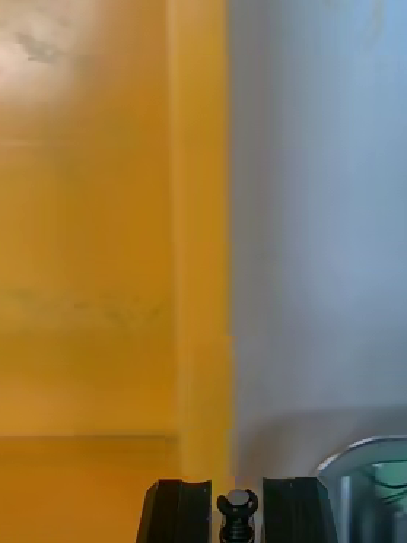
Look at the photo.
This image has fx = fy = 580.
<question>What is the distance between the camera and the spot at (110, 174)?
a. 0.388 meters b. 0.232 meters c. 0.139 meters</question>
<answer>b. 0.232 meters</answer>
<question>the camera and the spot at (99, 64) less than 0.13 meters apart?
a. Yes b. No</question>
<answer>b. No</answer>
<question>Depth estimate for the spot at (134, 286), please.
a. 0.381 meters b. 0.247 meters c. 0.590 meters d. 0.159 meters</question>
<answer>b. 0.247 meters</answer>
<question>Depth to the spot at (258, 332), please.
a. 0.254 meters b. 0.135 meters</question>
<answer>a. 0.254 meters</answer>
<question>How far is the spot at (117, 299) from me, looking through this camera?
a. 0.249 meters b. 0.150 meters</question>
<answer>a. 0.249 meters</answer>
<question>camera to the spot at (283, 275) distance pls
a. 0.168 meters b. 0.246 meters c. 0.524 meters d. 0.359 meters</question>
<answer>b. 0.246 meters</answer>
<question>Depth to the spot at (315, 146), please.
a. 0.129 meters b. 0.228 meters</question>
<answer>b. 0.228 meters</answer>
